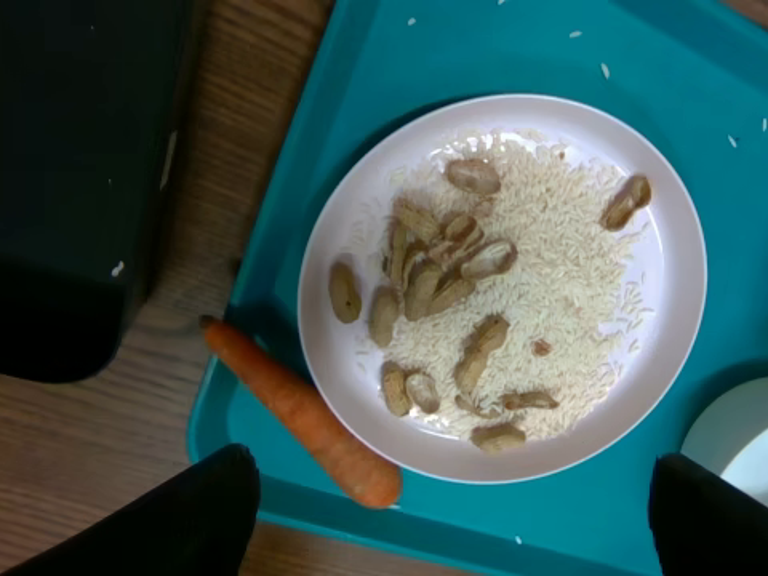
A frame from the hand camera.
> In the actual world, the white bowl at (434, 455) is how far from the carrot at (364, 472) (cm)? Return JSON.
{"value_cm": 3.7}
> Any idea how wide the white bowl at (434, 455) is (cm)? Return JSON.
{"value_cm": 18.3}
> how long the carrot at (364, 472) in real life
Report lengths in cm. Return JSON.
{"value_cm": 12.4}
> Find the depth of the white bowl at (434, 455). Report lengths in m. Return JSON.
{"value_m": 0.261}
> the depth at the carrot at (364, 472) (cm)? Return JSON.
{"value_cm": 24.3}
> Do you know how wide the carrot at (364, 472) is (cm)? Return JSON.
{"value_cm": 1.9}
